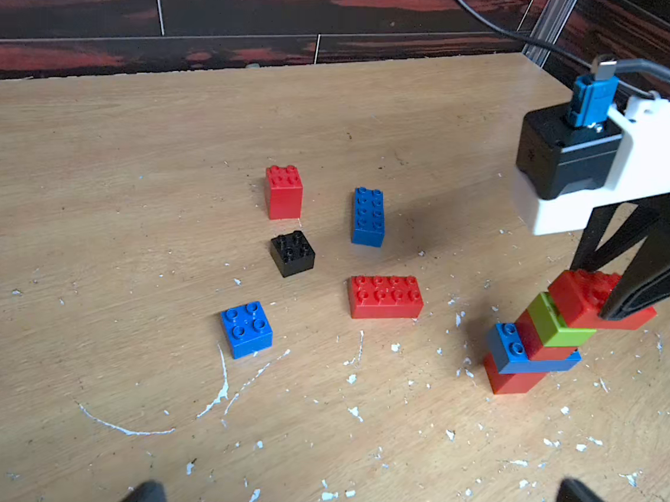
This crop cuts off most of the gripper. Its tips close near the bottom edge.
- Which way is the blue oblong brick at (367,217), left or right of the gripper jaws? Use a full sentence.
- To reach the blue oblong brick at (367,217), the hand has to go right.
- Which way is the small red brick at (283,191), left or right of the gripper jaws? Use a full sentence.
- To reach the small red brick at (283,191), the hand has to go left.
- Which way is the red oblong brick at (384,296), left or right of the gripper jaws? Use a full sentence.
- To reach the red oblong brick at (384,296), the hand has to go right.
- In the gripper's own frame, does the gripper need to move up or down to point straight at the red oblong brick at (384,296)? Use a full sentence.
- For pointing at the red oblong brick at (384,296), the required vertical shift in the gripper's own frame is down.
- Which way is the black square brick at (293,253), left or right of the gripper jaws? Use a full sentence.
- To reach the black square brick at (293,253), the hand has to go left.
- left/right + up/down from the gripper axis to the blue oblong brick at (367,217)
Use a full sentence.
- The sideways and vertical offset from the gripper's axis to the blue oblong brick at (367,217) is 0.019 m to the right and 0.051 m down.
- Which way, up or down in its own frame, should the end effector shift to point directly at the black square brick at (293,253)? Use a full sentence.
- In the gripper's frame, pointing straight at the black square brick at (293,253) requires the gripper to move down.
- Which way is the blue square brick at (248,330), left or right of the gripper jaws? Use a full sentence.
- To reach the blue square brick at (248,330), the hand has to go left.
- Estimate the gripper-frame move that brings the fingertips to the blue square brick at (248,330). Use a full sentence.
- Measured from the fingertips in the gripper frame, the blue square brick at (248,330) lies 0.078 m to the left, 0.088 m down and 0.192 m forward.
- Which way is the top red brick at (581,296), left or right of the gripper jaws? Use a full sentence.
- To reach the top red brick at (581,296), the hand has to go right.
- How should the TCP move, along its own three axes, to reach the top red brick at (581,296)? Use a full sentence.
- Measured from the fingertips in the tool frame, the top red brick at (581,296) lies 0.148 m to the right, 0.040 m down and 0.158 m forward.
